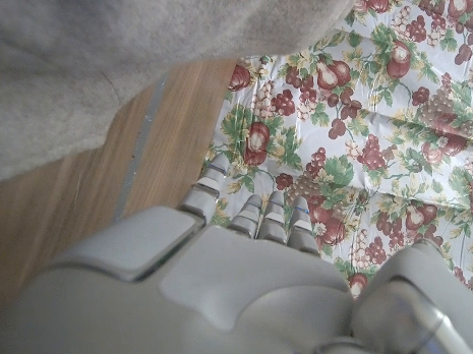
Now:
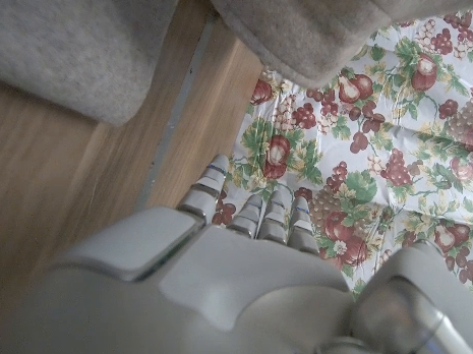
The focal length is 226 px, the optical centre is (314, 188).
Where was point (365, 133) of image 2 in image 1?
[343, 120]
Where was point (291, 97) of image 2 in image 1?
[270, 83]
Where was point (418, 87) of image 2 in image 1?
[393, 75]
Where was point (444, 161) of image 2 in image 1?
[416, 145]
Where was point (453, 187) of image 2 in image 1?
[423, 170]
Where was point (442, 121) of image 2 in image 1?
[415, 108]
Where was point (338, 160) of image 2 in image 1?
[317, 146]
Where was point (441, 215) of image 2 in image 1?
[412, 196]
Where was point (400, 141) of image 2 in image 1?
[376, 127]
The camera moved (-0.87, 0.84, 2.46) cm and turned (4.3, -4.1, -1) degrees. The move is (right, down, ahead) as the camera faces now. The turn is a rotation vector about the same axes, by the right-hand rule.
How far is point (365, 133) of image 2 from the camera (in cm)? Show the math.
Match in image 1: (343, 120)
Lens distortion: small
Without the rotation = (343, 120) rotated by (-4.3, 4.1, 1) degrees = (360, 138)
Parallax in x = 360 − 365 = -5 px, too small to triangulate
Estimated depth ≈ 56.6 cm
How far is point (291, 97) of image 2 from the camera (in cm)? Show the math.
Match in image 1: (270, 83)
Lens distortion: small, but non-square pixels can throw off triangulation
Estimated depth ≈ 54.2 cm
